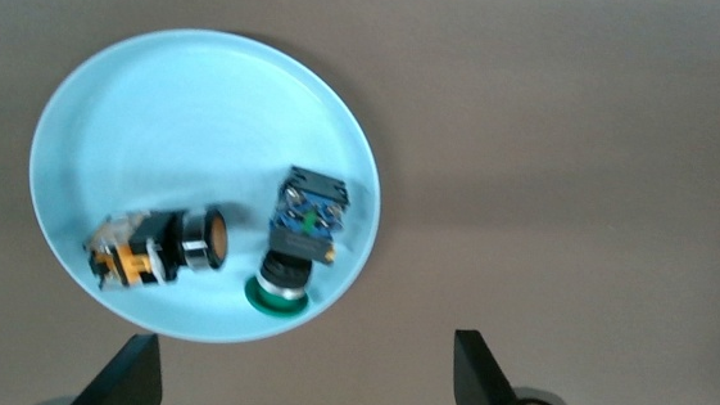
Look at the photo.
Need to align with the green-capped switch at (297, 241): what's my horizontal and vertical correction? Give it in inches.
left: 0.5 / up: 0.3

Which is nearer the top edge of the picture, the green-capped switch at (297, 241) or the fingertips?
the green-capped switch at (297, 241)

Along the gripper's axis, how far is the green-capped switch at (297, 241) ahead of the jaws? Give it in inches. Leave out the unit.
3.9

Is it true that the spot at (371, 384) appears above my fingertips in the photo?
no

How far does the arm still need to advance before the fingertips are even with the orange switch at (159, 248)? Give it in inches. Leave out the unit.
3.5

